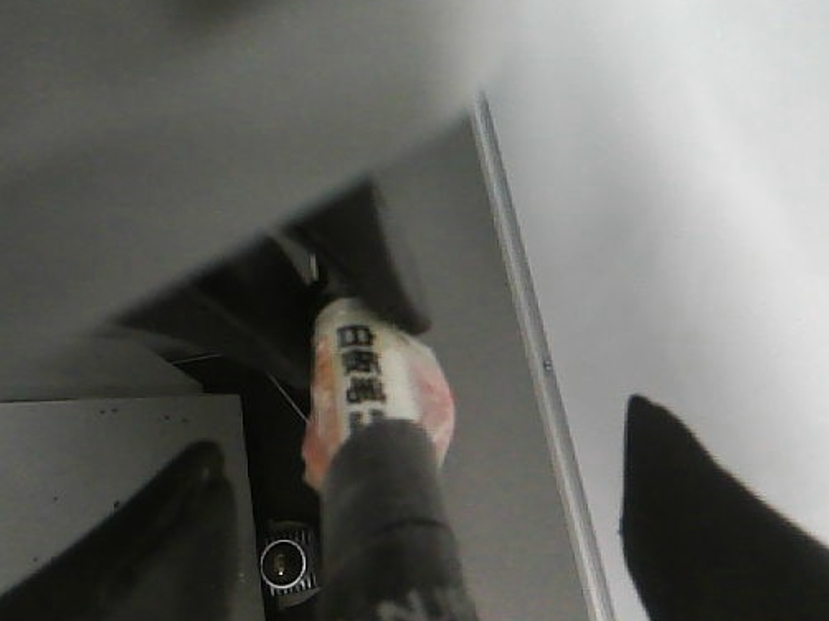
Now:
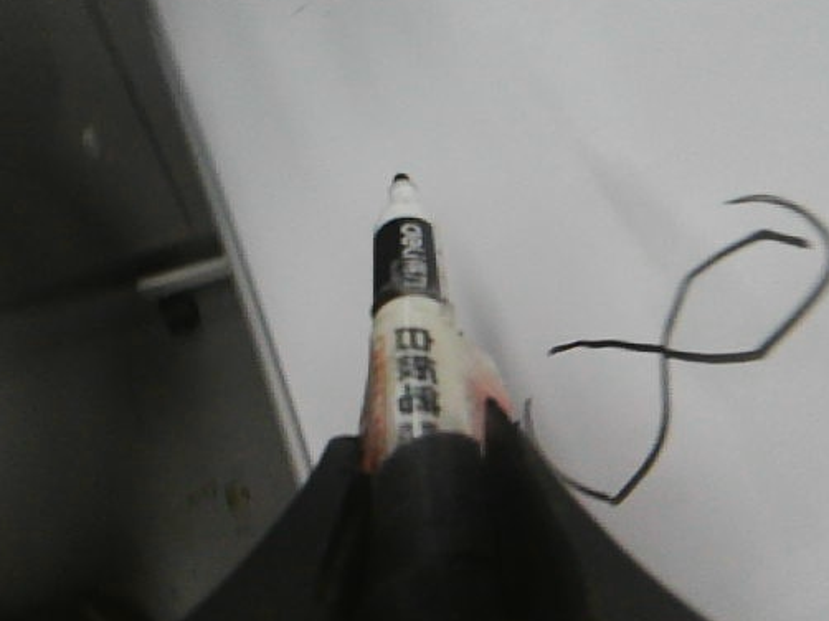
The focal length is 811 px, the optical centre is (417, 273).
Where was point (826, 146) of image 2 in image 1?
out of view
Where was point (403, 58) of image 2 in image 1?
out of view
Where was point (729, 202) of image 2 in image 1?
out of view
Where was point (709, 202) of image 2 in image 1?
out of view
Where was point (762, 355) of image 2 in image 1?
out of view
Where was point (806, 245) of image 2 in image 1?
out of view
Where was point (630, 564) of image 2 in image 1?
on the gripper
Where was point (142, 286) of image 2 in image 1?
hidden
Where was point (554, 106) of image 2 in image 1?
out of view
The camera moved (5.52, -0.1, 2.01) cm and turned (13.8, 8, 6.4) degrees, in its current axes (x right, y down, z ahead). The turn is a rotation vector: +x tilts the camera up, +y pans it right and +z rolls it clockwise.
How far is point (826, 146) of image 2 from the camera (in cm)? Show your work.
In image 1: out of view, so can't triangulate
Depth ≈ 21.2 cm
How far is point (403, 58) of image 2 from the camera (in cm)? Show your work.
In image 1: out of view, so can't triangulate
Depth ≈ 35.6 cm
